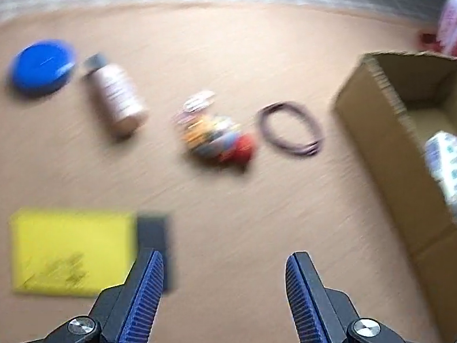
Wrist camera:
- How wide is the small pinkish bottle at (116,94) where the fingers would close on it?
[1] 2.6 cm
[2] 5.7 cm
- 1
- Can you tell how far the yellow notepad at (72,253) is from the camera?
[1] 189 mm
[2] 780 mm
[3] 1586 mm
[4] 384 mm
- 1
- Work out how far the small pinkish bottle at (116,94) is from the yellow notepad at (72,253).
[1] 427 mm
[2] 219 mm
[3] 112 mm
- 3
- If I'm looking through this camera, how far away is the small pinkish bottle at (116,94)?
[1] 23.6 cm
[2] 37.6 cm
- 1
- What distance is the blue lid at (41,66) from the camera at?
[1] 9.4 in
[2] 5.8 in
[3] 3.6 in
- 1
